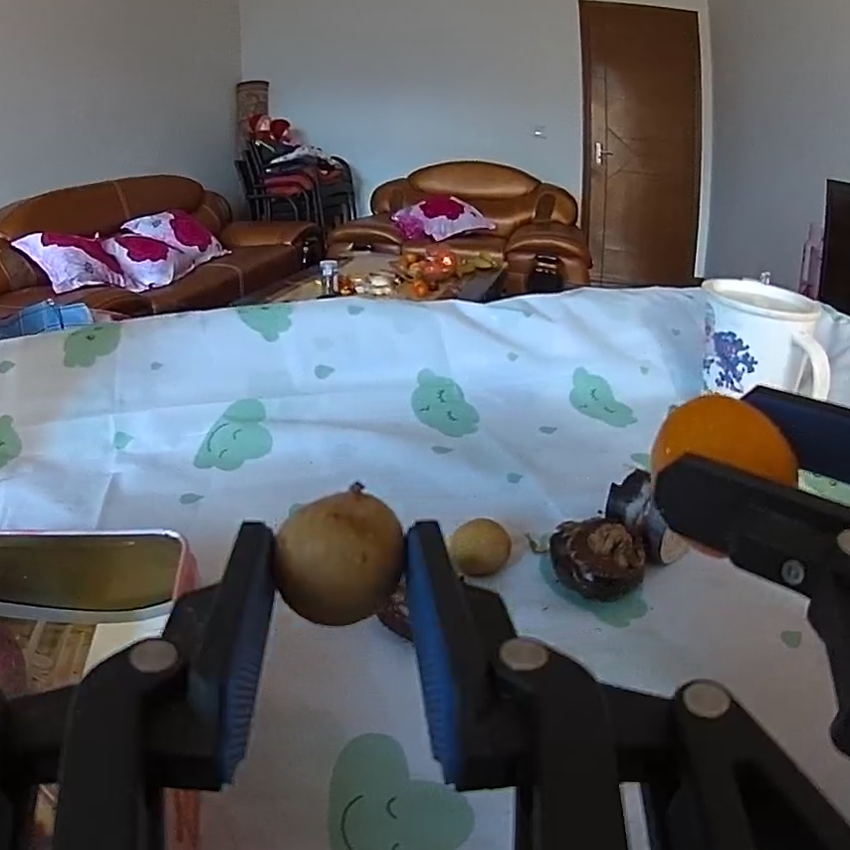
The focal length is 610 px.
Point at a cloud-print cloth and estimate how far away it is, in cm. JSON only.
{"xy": [258, 423], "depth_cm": 39.3}
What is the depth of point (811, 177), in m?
2.103
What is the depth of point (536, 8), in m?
3.500
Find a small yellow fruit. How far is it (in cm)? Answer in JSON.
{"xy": [479, 547], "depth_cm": 25.7}
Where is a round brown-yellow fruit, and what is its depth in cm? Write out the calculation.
Location: (339, 554)
Edges: (314, 500), (365, 617)
Size in pixels = sqrt((365 - 314)^2 + (617 - 500)^2) = 128 px
Real size: about 2.4 cm
Distance = focal length * real size / size in pixels = 610 * 2.4 / 128 = 11.4 cm
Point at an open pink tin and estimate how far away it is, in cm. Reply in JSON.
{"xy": [39, 552], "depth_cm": 22.3}
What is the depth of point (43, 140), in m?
2.701
